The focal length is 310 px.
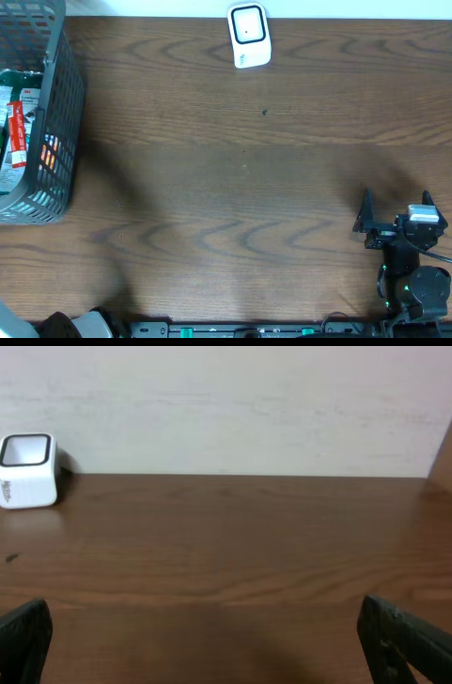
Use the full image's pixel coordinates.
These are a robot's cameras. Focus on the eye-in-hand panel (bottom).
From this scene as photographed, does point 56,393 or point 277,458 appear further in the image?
point 277,458

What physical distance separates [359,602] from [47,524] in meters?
0.415

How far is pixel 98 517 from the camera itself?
445mm

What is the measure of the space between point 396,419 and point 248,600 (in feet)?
1.633

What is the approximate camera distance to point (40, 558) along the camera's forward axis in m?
0.354

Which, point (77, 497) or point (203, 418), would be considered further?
point (203, 418)

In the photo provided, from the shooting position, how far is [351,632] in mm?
307

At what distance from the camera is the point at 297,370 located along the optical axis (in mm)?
544

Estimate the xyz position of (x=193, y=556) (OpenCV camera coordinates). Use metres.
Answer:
(-0.042, 0.053, 0.385)

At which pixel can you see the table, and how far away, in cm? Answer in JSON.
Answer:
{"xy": [203, 543], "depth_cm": 41.1}

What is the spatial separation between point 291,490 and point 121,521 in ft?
1.022

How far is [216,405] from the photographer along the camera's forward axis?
551 millimetres

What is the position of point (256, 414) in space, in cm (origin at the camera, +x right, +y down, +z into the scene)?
(5.5, -18.6, 57.1)

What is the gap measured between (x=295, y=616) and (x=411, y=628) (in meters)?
0.252

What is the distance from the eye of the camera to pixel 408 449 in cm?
64.8

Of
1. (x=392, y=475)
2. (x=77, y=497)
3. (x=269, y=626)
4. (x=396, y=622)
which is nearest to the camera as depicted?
(x=396, y=622)

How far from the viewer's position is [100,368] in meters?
0.495

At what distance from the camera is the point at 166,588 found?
0.334 meters
